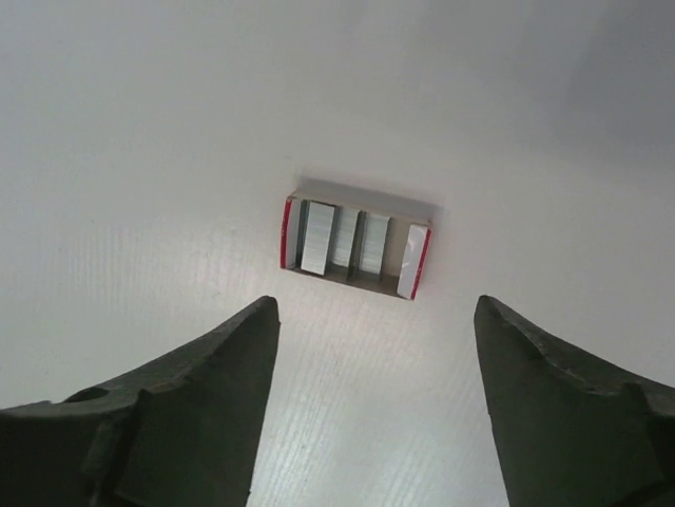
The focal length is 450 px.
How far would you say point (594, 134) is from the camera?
17.4cm

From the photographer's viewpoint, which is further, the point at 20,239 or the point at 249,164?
the point at 20,239

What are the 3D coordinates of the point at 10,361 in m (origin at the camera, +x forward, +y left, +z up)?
(0.322, 0.217, -0.072)

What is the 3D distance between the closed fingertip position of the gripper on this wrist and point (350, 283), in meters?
0.071

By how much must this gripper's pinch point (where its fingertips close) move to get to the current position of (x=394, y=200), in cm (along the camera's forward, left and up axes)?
(5.8, -1.4, 4.2)

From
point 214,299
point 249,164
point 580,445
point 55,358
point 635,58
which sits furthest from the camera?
point 55,358

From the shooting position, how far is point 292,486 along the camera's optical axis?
0.291m

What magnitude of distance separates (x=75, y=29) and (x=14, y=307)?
178 millimetres

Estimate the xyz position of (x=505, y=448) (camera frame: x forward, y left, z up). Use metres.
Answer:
(0.114, -0.044, -0.051)

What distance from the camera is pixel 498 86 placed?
0.585 feet

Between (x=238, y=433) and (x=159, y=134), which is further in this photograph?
(x=159, y=134)

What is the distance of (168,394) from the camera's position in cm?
7.7

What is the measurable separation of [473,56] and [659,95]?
7.4cm

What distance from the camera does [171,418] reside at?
0.249 ft

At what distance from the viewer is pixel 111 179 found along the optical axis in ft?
0.810

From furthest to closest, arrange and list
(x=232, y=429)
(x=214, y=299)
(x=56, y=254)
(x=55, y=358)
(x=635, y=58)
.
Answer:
(x=55, y=358) → (x=56, y=254) → (x=214, y=299) → (x=635, y=58) → (x=232, y=429)

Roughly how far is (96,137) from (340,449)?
0.216 m

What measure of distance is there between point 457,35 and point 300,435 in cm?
23.0

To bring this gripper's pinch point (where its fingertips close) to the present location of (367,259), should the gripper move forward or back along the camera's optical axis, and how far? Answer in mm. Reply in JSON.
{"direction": "forward", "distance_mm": 71}

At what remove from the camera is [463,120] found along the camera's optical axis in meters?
0.187

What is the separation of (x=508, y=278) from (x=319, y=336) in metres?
0.103

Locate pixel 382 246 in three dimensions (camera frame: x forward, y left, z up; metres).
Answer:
(0.215, -0.022, 0.003)

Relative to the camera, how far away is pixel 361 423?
258 millimetres

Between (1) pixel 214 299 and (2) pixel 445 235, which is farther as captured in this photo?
(1) pixel 214 299

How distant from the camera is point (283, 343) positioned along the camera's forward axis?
254 mm

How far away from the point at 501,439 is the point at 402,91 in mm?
140

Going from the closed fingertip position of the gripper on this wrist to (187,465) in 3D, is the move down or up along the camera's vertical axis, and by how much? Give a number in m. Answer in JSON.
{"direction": "down", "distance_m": 0.020}
